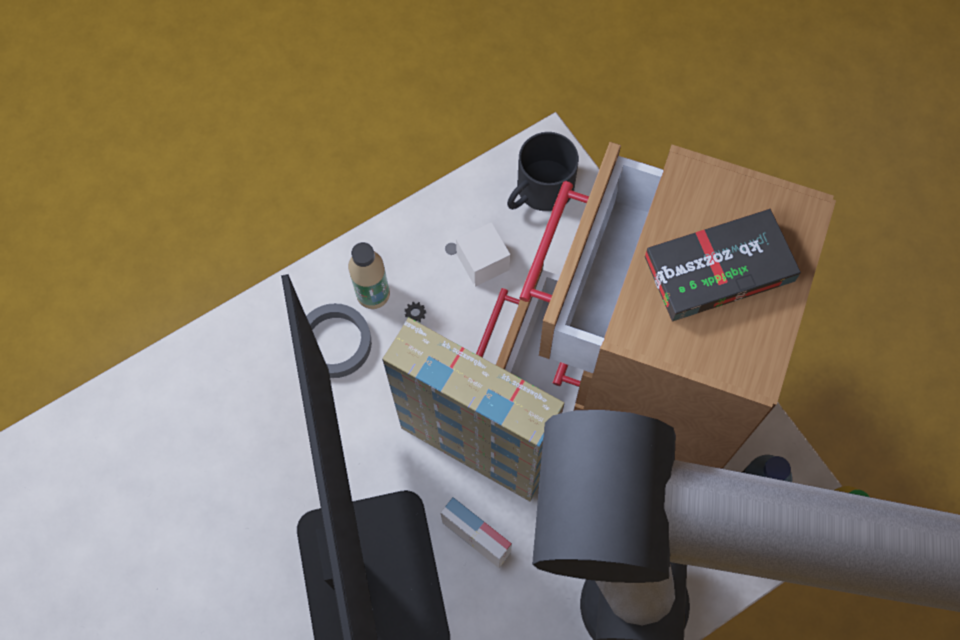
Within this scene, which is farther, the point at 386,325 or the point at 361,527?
the point at 386,325

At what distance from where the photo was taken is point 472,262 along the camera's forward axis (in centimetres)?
158.8

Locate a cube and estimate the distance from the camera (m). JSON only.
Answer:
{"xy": [483, 254], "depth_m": 1.592}

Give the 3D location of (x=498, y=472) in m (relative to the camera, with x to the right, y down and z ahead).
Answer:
(0.024, 0.195, 1.472)

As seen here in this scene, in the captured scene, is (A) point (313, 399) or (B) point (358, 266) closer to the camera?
(A) point (313, 399)

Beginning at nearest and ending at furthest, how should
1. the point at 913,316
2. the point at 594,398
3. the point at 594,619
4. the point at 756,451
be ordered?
the point at 594,398, the point at 594,619, the point at 756,451, the point at 913,316

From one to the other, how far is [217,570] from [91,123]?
1.649m

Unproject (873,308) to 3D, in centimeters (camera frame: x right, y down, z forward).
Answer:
(89.5, -2.6, 262.5)

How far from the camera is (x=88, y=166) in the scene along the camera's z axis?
2766 mm

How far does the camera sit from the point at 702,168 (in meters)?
1.156

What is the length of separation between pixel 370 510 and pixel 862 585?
75.2 centimetres

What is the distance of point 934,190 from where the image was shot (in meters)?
2.727

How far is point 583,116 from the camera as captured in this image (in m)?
2.804

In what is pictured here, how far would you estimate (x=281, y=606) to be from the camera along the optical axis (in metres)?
1.483

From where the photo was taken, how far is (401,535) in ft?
4.933

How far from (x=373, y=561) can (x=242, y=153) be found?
5.020 feet

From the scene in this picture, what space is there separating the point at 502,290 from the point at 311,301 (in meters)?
0.278

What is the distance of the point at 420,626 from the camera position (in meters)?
1.463
